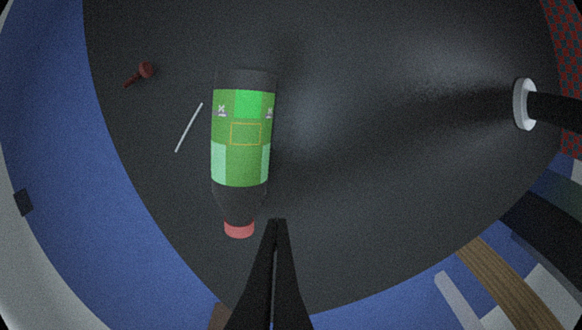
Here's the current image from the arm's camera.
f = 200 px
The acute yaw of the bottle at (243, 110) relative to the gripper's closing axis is 83 degrees.
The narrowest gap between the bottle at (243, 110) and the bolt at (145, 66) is 87 mm.
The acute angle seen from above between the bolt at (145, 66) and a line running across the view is 19 degrees.
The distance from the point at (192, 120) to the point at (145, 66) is 83 mm.
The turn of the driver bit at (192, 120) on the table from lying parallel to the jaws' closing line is 52 degrees.
